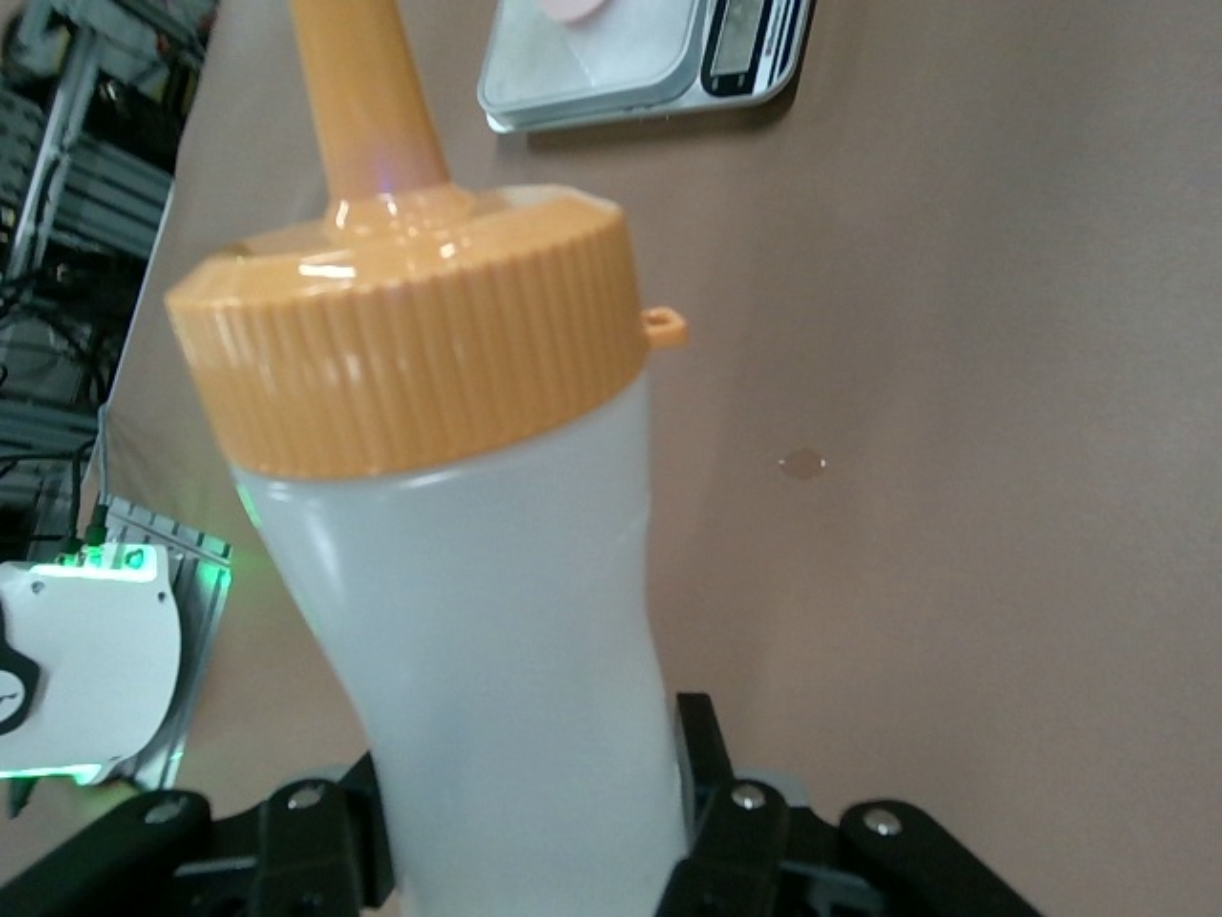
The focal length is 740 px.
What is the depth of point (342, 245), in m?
0.074
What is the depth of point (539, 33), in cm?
44.1
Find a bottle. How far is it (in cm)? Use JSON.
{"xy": [417, 362], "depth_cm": 7.0}
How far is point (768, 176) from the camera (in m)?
0.383
